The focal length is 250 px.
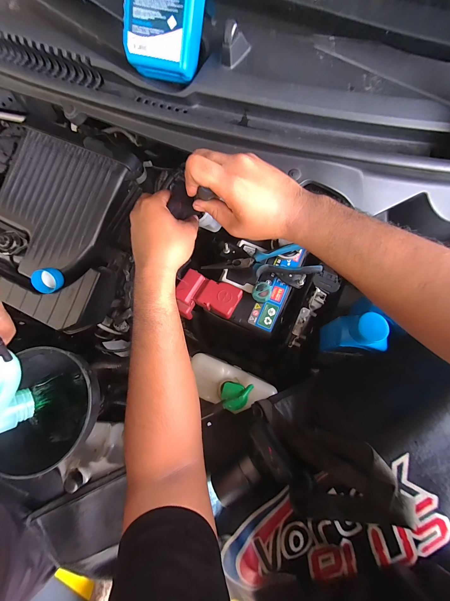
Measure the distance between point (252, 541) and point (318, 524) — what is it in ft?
0.30

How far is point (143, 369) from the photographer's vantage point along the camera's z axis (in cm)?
27.8

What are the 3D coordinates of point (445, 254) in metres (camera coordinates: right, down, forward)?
(0.190, -0.040, 0.212)

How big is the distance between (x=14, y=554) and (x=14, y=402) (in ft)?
1.26

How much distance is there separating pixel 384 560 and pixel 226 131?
51.6 cm

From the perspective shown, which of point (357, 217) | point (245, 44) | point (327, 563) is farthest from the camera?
point (327, 563)

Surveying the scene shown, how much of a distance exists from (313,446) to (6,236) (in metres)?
0.59

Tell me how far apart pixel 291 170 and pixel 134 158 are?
275mm

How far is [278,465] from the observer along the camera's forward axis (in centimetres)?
30.8

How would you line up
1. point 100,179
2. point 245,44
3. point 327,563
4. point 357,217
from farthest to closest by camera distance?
point 100,179 → point 327,563 → point 245,44 → point 357,217

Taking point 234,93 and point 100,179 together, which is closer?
point 234,93

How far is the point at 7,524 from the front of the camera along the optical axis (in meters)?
0.42

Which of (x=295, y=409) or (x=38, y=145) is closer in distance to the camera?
(x=295, y=409)

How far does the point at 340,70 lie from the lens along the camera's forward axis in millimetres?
264

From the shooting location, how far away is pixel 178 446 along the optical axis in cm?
27.6

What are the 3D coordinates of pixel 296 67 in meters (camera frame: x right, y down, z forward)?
(0.079, -0.257, 0.272)

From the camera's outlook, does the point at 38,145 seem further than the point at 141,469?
Yes

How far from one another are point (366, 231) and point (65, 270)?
456mm

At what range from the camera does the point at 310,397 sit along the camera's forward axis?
39.4cm

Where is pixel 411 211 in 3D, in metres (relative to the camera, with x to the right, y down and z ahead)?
(0.281, -0.134, 0.371)

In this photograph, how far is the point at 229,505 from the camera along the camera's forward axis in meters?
0.34

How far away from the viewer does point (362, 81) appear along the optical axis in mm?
262

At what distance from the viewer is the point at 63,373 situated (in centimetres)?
33.4
